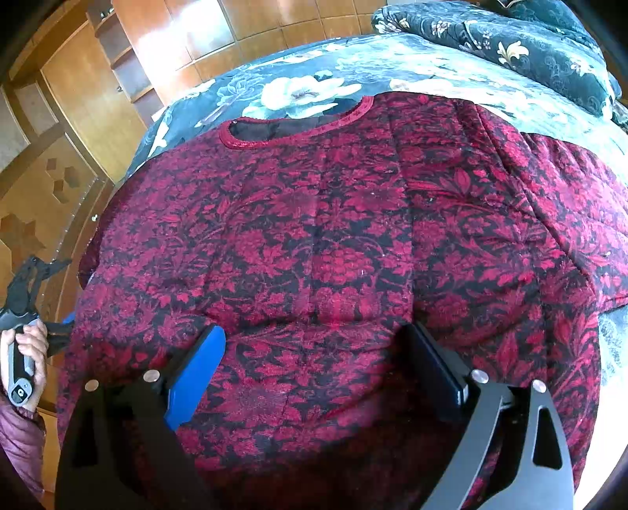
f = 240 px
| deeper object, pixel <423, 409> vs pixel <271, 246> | Pixel <271, 246>. |
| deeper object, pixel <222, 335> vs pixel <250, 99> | Pixel <250, 99>. |
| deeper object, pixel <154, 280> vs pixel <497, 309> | Pixel <154, 280>. |
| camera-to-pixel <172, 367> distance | 7.0 centimeters. |
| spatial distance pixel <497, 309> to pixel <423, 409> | 5.3 centimeters. |
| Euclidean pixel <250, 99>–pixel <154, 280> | 34.1 centimeters. |
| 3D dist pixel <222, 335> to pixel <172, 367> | 3.1 centimeters. |
